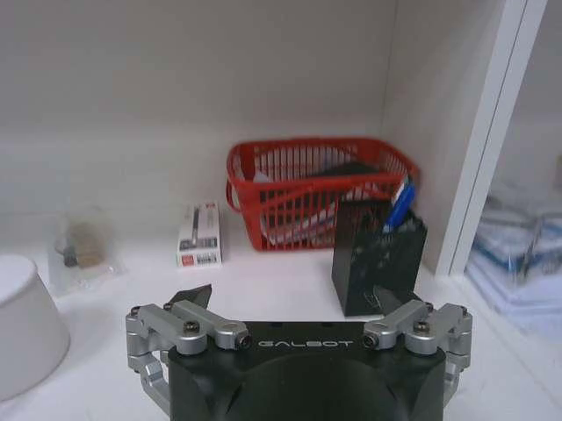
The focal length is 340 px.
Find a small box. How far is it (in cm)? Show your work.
Location: (199, 234)
Endpoints: (178, 235), (220, 234)
Span in pixels = √((220 - 178)² + (235 - 234)²) = 42 px
Real span ≈ 5.8 cm
Distance from the camera = focal length · real span / span in pixels = 340 · 5.8 / 42 = 47.0 cm
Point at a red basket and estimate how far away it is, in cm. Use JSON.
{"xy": [316, 189], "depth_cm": 41.7}
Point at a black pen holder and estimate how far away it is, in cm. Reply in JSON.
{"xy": [377, 263], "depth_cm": 33.7}
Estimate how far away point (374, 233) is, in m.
0.321
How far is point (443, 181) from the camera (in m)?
0.399
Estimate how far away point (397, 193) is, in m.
0.373
